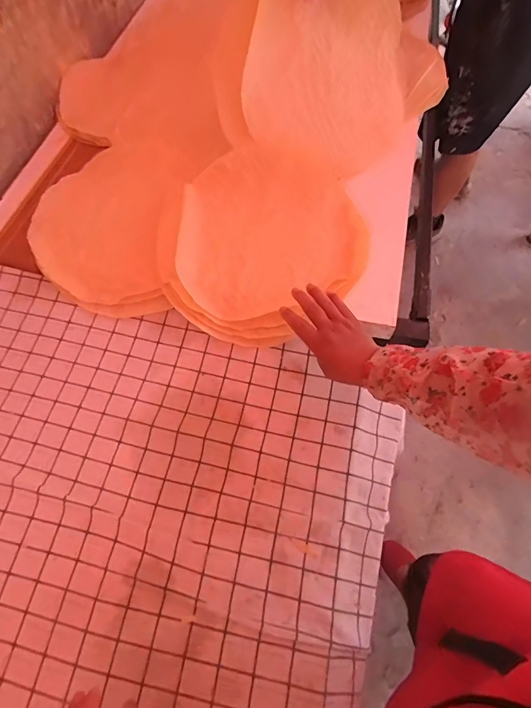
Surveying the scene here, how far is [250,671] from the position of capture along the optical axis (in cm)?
45.3

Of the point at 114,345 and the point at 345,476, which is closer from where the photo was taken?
the point at 345,476

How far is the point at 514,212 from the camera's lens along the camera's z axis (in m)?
1.749

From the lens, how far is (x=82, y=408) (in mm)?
599

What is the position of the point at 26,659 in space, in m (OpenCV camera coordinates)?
(-0.290, 0.370, 0.467)

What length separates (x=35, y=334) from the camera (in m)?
0.664

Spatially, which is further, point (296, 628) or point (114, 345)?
point (114, 345)

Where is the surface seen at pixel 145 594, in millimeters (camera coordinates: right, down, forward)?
(-151, 304, 486)

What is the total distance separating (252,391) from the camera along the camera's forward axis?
59.9 centimetres

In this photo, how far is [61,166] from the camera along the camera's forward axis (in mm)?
813

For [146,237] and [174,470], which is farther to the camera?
[146,237]

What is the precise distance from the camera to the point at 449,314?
4.869 ft

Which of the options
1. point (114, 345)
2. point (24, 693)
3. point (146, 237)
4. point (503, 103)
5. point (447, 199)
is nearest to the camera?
point (24, 693)

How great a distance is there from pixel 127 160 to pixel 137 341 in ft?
1.362

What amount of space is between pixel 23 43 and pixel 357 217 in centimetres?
81.0

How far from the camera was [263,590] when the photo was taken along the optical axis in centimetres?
48.3

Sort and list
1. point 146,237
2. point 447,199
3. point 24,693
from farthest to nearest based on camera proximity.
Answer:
point 447,199
point 146,237
point 24,693

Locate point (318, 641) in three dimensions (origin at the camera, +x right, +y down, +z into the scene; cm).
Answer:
(6.3, 34.3, 46.0)

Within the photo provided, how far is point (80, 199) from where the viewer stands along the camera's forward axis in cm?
76.7

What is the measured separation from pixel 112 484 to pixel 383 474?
38.7 centimetres

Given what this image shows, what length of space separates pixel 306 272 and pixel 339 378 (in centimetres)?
21.4

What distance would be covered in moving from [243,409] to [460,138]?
111.1 centimetres

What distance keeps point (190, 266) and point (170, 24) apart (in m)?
0.909
